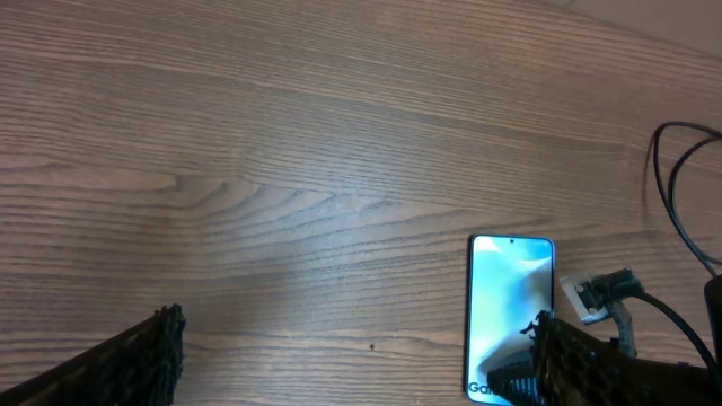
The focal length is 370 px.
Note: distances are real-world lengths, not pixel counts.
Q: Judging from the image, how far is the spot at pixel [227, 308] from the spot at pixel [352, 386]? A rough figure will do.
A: Looks like 127 mm.
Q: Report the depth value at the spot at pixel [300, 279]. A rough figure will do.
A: Looks like 315 mm.
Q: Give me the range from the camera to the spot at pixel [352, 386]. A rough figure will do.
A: It's about 319 mm away.
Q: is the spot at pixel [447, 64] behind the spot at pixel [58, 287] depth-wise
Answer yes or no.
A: yes
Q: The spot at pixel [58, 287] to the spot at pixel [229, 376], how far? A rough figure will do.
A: 141 mm or so.
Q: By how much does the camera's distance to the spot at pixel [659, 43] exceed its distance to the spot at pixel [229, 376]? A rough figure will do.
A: That's about 191 mm.
